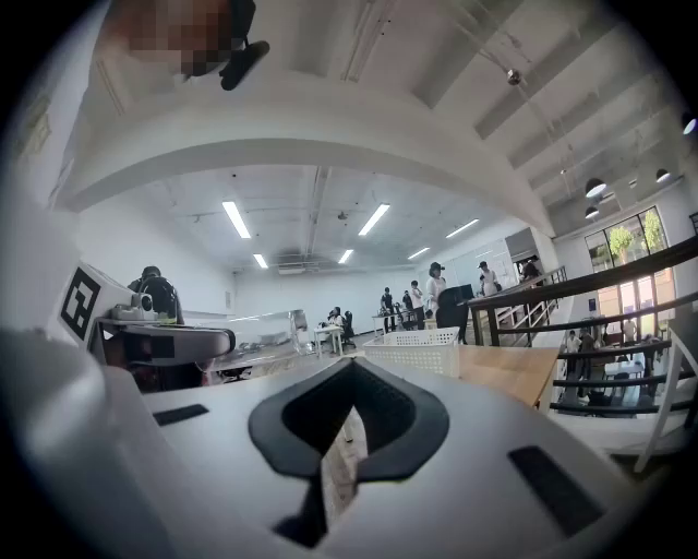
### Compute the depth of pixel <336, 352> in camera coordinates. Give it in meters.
About 4.32 meters.

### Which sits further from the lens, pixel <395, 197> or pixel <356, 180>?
It's pixel <395, 197>.

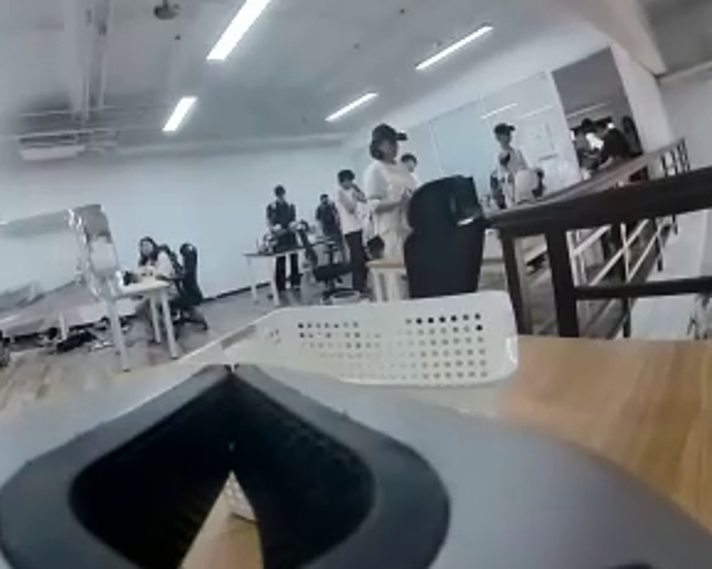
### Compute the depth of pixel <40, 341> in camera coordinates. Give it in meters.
About 4.23 meters.

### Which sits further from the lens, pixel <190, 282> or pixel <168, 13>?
It's pixel <190, 282>.

